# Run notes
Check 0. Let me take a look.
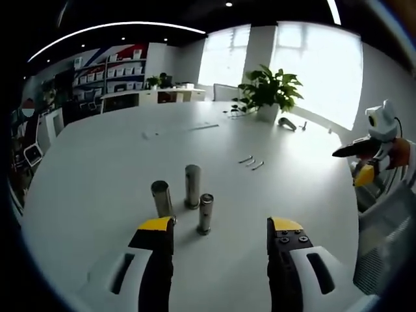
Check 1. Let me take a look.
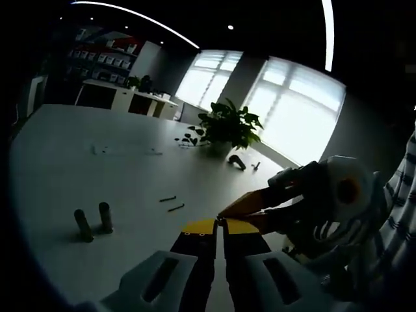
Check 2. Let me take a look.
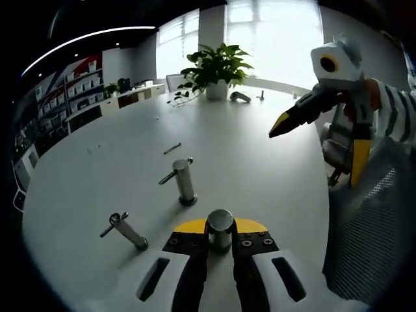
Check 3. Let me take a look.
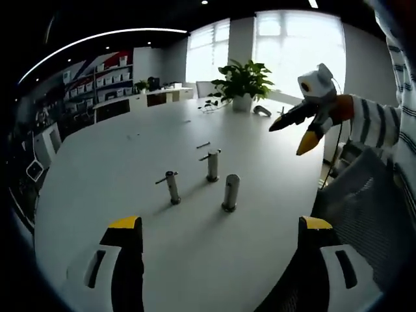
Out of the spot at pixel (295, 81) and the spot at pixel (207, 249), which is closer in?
the spot at pixel (207, 249)
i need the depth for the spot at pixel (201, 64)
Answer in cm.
~319.2 cm
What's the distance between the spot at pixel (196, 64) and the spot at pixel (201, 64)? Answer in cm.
~21.6 cm
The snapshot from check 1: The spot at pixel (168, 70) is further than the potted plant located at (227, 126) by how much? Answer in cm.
~339.5 cm
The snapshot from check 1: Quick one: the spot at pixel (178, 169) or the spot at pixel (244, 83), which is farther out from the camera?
the spot at pixel (244, 83)
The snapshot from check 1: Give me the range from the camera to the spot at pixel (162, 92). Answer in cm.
~331.0 cm
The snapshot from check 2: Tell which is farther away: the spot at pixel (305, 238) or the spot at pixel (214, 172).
the spot at pixel (214, 172)
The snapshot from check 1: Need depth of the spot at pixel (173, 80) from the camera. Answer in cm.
~402.8 cm
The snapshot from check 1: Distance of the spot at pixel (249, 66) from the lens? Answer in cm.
~246.8 cm
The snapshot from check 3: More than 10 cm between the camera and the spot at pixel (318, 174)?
yes
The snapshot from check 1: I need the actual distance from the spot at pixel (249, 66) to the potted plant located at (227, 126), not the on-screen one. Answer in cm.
~255.5 cm
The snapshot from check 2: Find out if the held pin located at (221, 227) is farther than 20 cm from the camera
no
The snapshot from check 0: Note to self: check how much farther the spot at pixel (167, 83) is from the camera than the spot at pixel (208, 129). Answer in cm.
~255.2 cm
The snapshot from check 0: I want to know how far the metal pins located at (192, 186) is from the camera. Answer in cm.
~17.1 cm
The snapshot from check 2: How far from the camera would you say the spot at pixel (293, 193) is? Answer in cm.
~20.0 cm
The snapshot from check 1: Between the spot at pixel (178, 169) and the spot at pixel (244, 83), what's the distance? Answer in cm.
~270.6 cm
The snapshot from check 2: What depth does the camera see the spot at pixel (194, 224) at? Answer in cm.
~9.6 cm
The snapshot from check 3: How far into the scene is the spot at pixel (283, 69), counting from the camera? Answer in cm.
~186.5 cm
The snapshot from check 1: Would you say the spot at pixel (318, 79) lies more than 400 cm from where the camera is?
no
